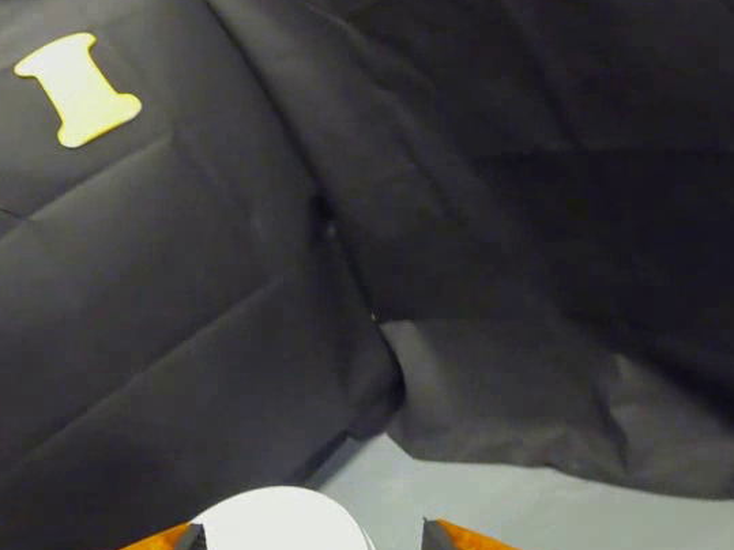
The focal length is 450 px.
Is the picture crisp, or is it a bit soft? The picture is a bit soft, with little fine detail in the dark areas.
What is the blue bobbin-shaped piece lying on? The bobbin-shaped piece is yellow, not blue, and it's lying on dark cloth-like material.
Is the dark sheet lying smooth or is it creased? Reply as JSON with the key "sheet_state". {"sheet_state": "creased"}
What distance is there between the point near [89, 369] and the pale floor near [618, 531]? About 36.2 inches
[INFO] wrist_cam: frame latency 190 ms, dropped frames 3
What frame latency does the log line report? 190 ms
